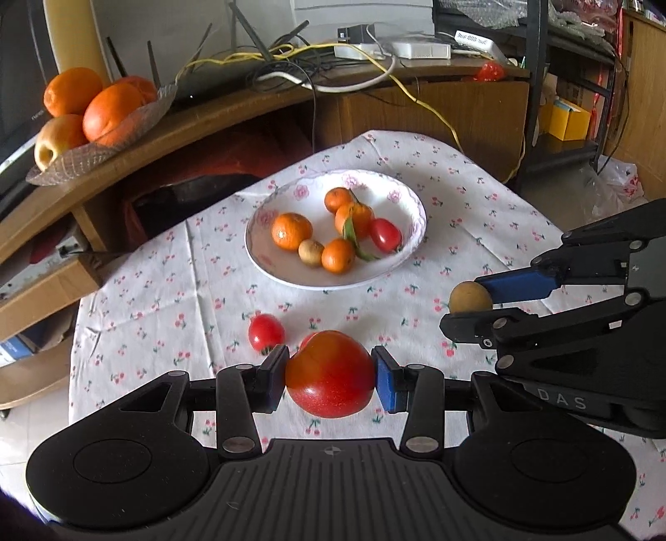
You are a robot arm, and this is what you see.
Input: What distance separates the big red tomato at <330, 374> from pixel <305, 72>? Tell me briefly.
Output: The big red tomato at <330, 374> and pixel <305, 72> are 37.5 centimetres apart.
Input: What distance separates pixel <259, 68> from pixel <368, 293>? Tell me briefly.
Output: Pixel <259, 68> and pixel <368, 293> are 39.7 centimetres apart.
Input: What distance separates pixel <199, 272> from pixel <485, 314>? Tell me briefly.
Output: Pixel <199, 272> and pixel <485, 314> are 29.7 centimetres apart.
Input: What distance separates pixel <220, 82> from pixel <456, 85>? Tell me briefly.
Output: Pixel <220, 82> and pixel <456, 85> are 38.9 centimetres apart.
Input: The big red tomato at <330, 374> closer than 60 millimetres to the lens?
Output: no
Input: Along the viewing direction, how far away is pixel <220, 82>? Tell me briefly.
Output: Measured from the camera, pixel <220, 82> is 38.6 centimetres away.
